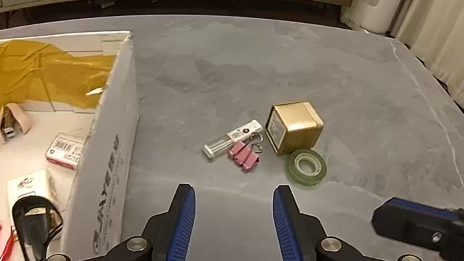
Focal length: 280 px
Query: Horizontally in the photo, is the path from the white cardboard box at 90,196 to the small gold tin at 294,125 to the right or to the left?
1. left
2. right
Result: 2
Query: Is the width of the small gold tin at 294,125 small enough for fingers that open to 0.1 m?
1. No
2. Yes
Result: 2
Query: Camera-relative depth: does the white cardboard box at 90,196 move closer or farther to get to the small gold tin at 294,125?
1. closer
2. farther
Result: 2
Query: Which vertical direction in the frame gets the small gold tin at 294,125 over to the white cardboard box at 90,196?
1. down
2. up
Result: 1
